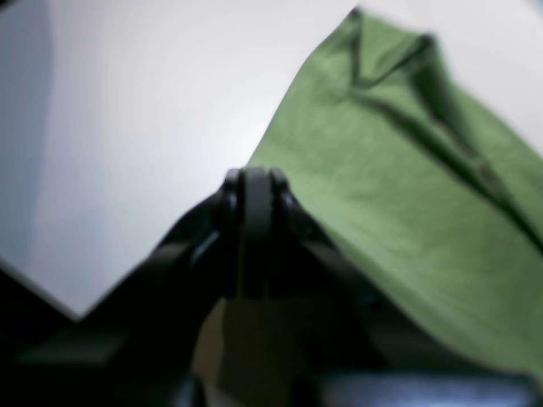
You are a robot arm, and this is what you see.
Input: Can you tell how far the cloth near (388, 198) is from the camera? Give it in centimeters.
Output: 28 cm
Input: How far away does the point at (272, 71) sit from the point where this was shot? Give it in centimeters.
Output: 29 cm
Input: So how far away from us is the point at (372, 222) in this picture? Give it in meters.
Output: 0.27 m
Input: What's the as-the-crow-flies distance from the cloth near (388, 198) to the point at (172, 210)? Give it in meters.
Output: 0.18 m
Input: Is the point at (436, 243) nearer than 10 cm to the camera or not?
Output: no
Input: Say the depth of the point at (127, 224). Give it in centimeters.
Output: 20 cm
